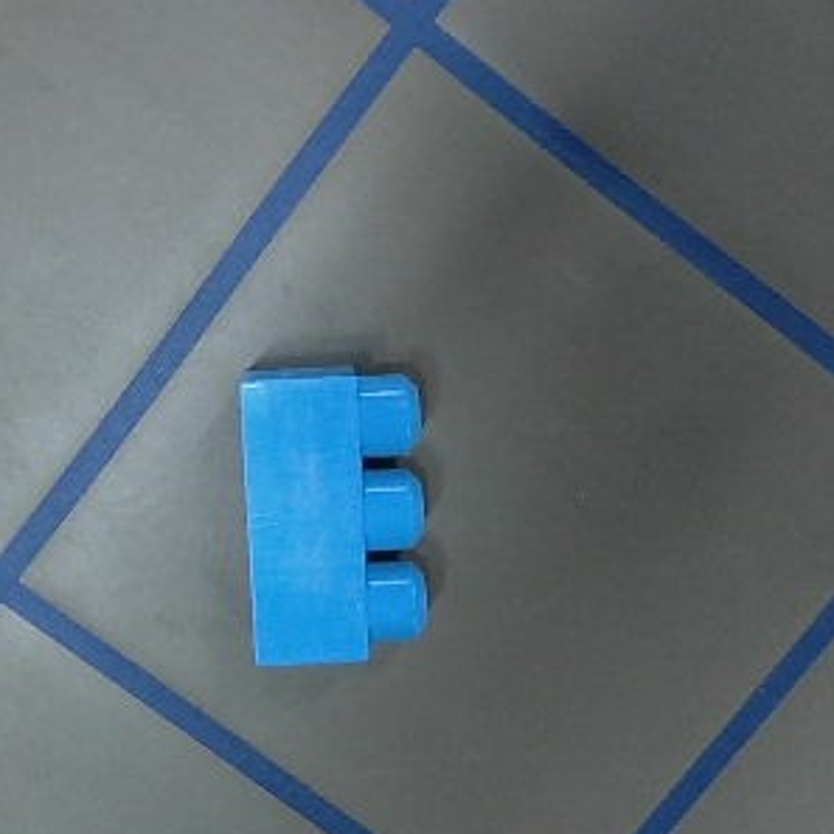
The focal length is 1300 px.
**What's the real length of the blue block, longest dimension (centimeters)? Round it.**
10 cm

**Could you tell me the width of the blue block (centimeters)? Round it.**
6 cm

